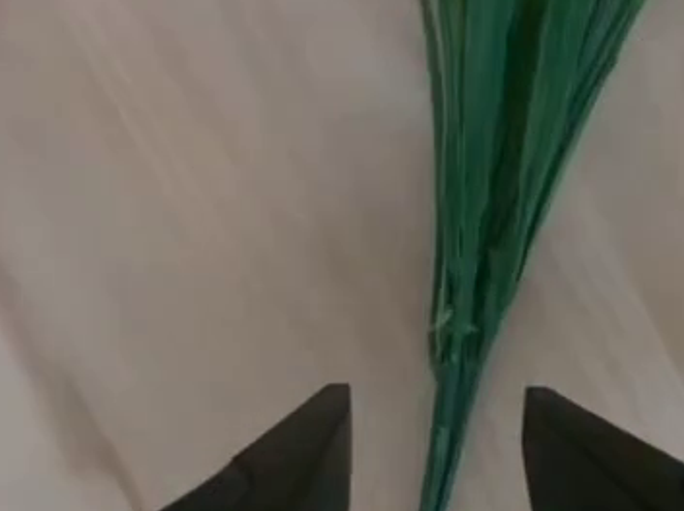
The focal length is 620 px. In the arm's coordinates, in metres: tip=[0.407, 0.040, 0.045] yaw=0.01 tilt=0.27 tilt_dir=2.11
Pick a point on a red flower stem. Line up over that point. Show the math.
Red flower stem: pixel (506, 179)
Spot straight below the gripper: (448, 352)
Error right in the picture: about 0.013 m
Error up in the picture: about 0.042 m
Picture right, in the arm's axes = (cos(yaw), sin(yaw)) = (cos(0.01), sin(0.01)) = (1.000, 0.010)
Picture up, in the arm's axes = (-sin(yaw), cos(yaw)) = (-0.010, 1.000)
Move = error right * picture right + error up * picture up = 0.013 * (1.000, 0.010) + 0.042 * (-0.010, 1.000) = (0.013, 0.042) m
New position = tip + move = (0.407, 0.040) + (0.013, 0.042) = (0.420, 0.082) m
Distance to move = sqrt(0.013^2 + 0.042^2) = 0.044 m
Already lined up (within 0.02 m)? 0.044 >= 0.02, so no
